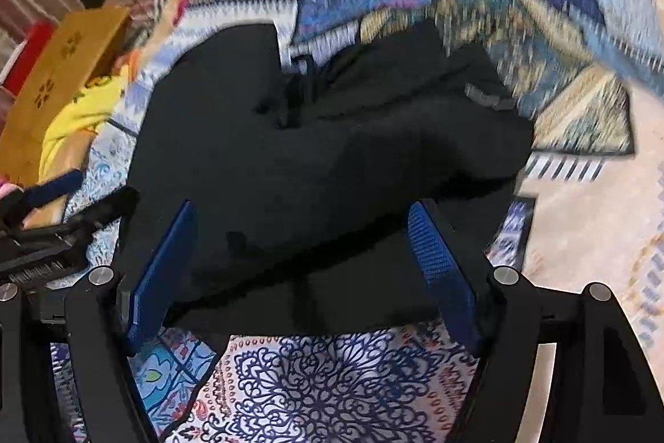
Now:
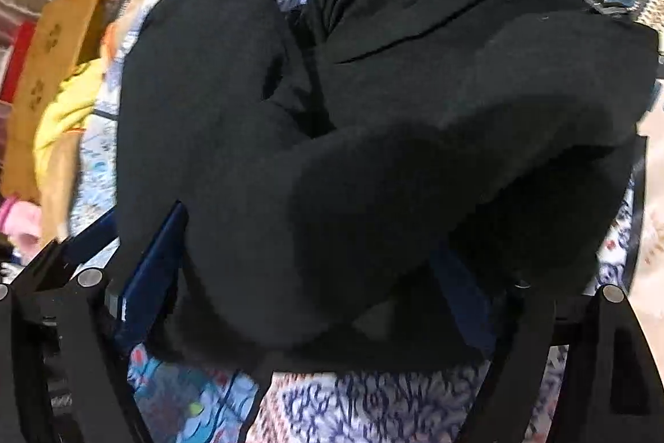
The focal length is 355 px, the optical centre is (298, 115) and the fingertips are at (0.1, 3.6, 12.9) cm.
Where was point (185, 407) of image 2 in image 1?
[144, 374]
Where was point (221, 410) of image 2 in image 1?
[178, 375]
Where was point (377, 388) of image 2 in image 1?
[311, 353]
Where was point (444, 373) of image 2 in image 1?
[363, 344]
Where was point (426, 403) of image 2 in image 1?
[347, 365]
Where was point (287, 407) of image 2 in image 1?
[238, 366]
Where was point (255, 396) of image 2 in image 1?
[211, 361]
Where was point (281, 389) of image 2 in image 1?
[235, 352]
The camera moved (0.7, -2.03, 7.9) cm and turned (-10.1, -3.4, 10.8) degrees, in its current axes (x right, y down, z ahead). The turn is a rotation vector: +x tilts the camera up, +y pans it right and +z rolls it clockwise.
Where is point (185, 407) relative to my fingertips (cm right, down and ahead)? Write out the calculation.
Match in image 1: (144, 374)
Lens distortion: too large to triangulate
Depth ~ 18.5 cm
Right of the camera ~ -8.4 cm
Down from the camera ~ 21.6 cm
From the fingertips = (right, down, depth) - fingertips = (-8.4, 21.6, 18.5) - (0.1, 3.6, 12.9) = (-8.5, 18.0, 5.6) cm
Between the fingers? no
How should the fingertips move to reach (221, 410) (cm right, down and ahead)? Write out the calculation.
Match in image 1: (178, 375)
Lens distortion: too large to triangulate
Depth ~ 16.9 cm
Right of the camera ~ -5.1 cm
Down from the camera ~ 19.4 cm
From the fingertips = (right, down, depth) - fingertips = (-5.1, 19.4, 16.9) - (0.1, 3.6, 12.9) = (-5.2, 15.8, 4.0) cm
Between the fingers? no
